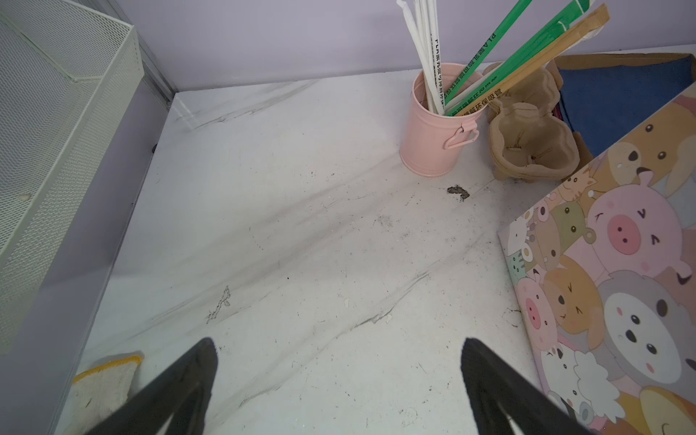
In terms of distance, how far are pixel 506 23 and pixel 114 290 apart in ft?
1.956

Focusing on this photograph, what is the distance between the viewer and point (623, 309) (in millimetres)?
173

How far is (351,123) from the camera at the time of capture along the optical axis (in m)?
0.447

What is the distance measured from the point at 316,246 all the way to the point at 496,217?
0.262 meters

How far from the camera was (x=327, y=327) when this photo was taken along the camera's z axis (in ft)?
1.008

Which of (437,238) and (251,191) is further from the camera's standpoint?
(251,191)

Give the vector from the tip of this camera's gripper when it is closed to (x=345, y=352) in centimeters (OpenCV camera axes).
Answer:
(0.7, 10.4, 20.0)

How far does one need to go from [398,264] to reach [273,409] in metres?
0.217

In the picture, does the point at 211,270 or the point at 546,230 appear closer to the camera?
the point at 546,230

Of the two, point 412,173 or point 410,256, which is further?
point 412,173

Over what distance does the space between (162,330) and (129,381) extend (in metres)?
0.055

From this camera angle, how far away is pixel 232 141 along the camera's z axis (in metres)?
0.449

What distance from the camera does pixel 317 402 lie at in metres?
0.276

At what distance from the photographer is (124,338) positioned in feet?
1.056

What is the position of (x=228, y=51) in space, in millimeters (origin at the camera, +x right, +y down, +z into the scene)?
(-222, -302, 486)

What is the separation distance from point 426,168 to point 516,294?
0.193 metres

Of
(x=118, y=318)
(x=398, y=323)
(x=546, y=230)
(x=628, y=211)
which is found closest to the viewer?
(x=628, y=211)

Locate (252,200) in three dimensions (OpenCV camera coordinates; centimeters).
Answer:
(-14.2, -2.1, 39.4)

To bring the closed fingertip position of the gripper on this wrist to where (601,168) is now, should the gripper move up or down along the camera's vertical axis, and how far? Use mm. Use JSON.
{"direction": "up", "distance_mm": 84}

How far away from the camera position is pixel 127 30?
284 millimetres

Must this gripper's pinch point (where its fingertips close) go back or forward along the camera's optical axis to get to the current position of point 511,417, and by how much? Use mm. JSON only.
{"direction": "back", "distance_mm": 25}

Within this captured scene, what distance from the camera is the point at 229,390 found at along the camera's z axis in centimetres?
28.7

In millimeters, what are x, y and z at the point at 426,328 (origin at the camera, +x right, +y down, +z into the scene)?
(104, 130, 299)

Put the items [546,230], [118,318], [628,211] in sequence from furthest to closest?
[118,318] → [546,230] → [628,211]

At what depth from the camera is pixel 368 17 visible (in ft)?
1.453

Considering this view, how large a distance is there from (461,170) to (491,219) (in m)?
0.084

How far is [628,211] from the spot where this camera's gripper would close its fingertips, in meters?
0.221
